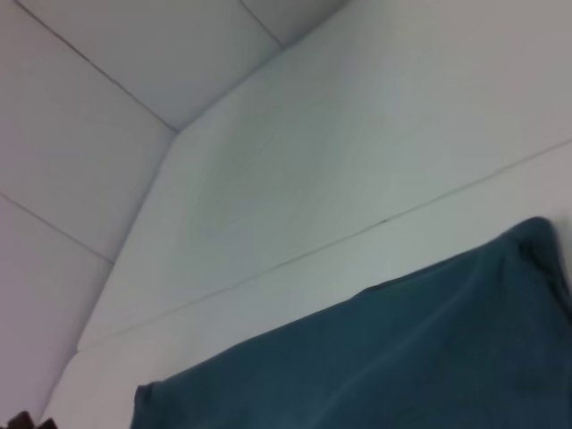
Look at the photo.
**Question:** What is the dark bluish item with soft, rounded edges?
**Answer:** A piece of fabric

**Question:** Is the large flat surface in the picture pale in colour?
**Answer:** Yes, it is

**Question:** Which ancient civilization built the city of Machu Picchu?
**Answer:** The Inca

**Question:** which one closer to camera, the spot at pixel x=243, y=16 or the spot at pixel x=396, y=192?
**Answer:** spot at pixel x=396, y=192

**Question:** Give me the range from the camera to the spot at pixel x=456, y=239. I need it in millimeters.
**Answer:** 461

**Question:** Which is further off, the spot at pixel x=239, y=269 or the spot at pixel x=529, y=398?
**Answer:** spot at pixel x=239, y=269

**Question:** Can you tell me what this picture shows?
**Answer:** A dark teal piece of fabric lies on a pale flat surface, with light grey panels or tiles divided by thin lines off to the upper left.

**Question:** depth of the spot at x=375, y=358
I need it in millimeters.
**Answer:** 424

